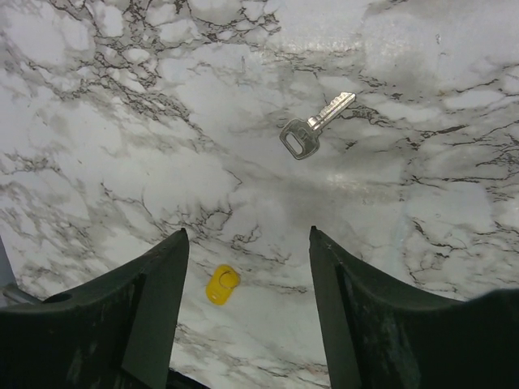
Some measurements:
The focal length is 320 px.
Report the distance the bright yellow tag lies ahead of the fingertips along the gripper's heading. No need to be exact.
4 cm in the pointing direction.
Left or right: which way must the jaws travel to line up with the small metal key?
It's right for the small metal key.
what's the side-to-side gap from the fingers to the bright yellow tag
No need to be exact.
It's 3 cm left.
In this picture, how far from the camera is the small metal key? No need to be exact.
Depth: 20 cm.
